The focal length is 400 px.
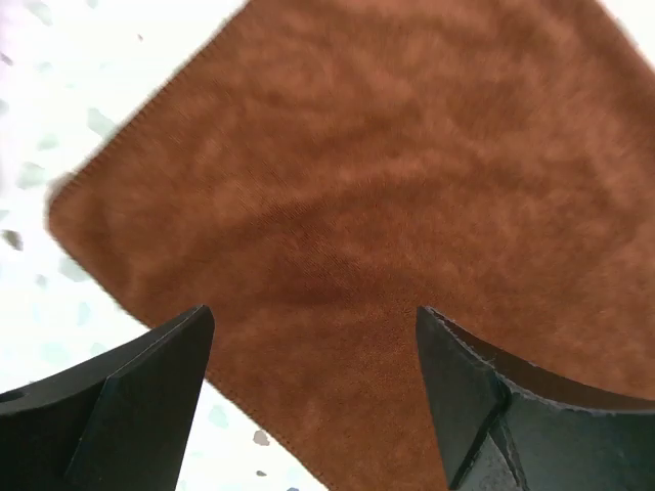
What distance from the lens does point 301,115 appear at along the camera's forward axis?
0.213 metres

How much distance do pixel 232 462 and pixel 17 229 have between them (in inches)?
7.06

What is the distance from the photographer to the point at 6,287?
0.727 ft

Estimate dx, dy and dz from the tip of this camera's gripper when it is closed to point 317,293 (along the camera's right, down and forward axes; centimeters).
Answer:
(-0.1, 0.0, 7.4)

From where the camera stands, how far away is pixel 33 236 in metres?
0.219

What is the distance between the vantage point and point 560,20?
0.209 m

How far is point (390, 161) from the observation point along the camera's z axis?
216 mm

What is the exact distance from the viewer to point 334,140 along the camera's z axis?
21.5cm

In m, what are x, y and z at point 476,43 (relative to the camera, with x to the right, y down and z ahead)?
(0.076, -0.109, 0.210)

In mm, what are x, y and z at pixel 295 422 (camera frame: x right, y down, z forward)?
(-22, 101, 229)

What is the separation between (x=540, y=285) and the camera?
222 mm

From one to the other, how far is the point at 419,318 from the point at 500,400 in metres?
0.068

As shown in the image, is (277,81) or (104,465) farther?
(277,81)

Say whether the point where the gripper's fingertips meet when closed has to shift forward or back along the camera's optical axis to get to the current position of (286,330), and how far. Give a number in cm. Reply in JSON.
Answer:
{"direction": "forward", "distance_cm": 7.6}

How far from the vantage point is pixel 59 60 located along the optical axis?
0.210 m

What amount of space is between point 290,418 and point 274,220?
0.375 feet

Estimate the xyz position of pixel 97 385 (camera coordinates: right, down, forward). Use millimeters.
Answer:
(-46, 27, 78)

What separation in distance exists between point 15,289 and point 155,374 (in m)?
0.182

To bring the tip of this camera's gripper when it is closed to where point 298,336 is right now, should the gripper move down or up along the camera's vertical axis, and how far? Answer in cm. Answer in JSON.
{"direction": "down", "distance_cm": 2.5}

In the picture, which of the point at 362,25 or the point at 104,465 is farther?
the point at 362,25

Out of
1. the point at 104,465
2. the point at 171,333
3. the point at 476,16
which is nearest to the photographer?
the point at 104,465

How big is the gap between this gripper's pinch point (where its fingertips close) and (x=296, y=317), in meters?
0.078

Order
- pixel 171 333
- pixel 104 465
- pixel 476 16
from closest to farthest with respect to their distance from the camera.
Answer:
pixel 104 465
pixel 171 333
pixel 476 16

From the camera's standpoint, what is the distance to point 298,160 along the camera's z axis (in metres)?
0.216

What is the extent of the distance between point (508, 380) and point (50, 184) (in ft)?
0.795

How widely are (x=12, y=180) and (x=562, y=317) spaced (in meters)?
0.315
